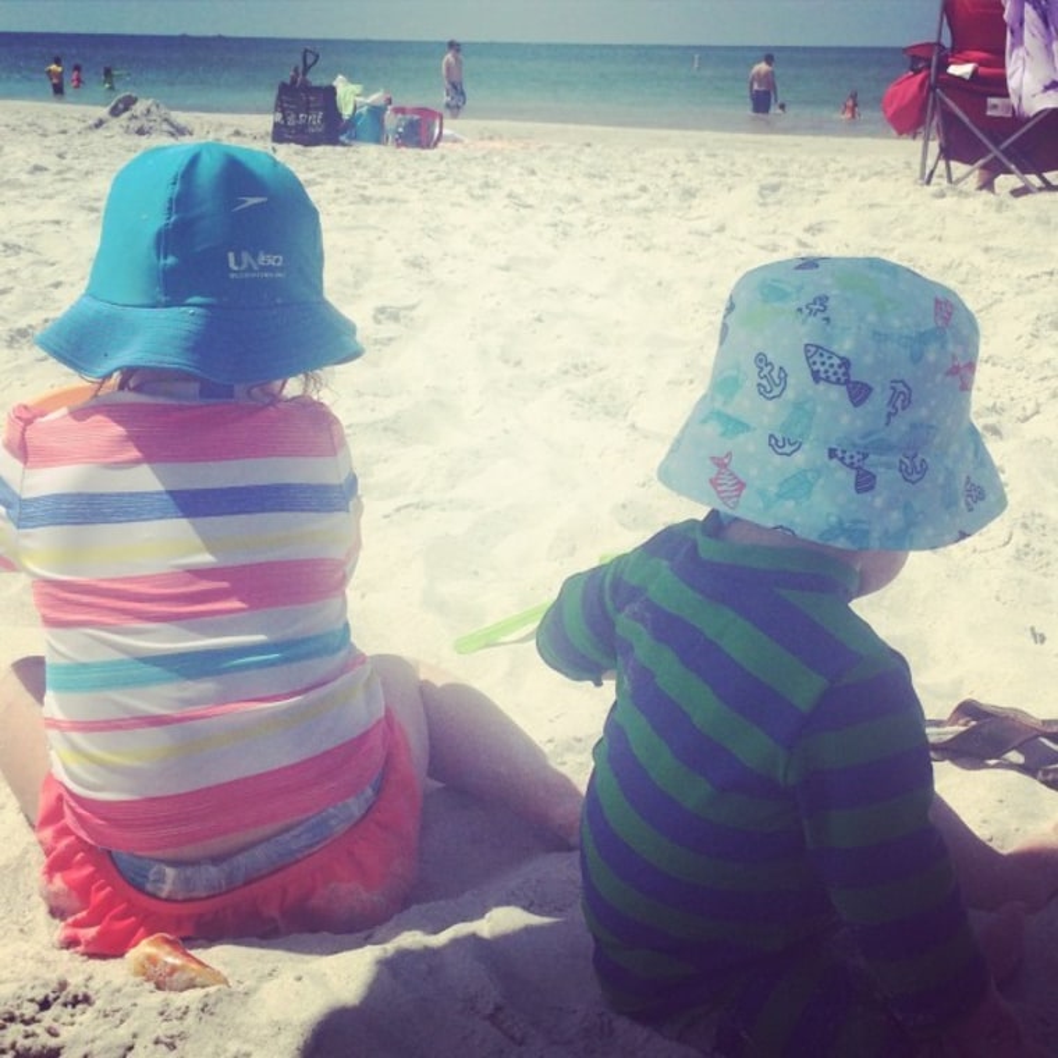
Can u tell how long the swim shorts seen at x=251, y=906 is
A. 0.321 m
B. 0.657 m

A

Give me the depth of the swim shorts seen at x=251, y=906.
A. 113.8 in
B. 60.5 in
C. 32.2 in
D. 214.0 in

B

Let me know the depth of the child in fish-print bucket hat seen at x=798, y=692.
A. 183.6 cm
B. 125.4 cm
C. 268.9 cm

B

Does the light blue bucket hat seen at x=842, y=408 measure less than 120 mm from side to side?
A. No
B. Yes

A

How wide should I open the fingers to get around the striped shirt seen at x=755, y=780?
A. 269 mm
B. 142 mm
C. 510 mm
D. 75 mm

A

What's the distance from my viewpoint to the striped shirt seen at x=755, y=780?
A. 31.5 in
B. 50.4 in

B

